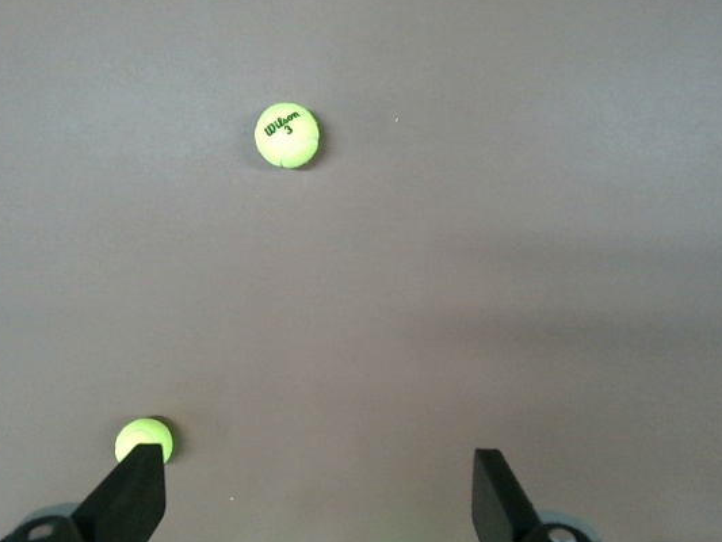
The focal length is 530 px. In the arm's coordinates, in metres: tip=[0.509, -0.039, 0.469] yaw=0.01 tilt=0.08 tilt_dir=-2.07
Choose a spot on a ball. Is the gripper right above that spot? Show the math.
Ball: pixel (286, 130)
Where the gripper would land: (360, 268)
Error right in the image ≈ -0.072 m
Error up in the image ≈ 0.155 m
Image right, in the arm's axes = (cos(yaw), sin(yaw)) = (cos(0.01), sin(0.01)) = (1.000, 0.010)
Image up, in the arm's axes = (-sin(yaw), cos(yaw)) = (-0.010, 1.000)
Move = error right × image right + error up × image up = -0.072 × (1.000, 0.010) + 0.155 × (-0.010, 1.000) = (-0.074, 0.154) m
Goal = tip + move = (0.509, -0.039) + (-0.074, 0.154) = (0.435, 0.115) m
Length of the move = √((-0.074)² + 0.154²) = 0.171 m
Lined up (within 0.02 m)? 0.171 ≥ 0.02, so no
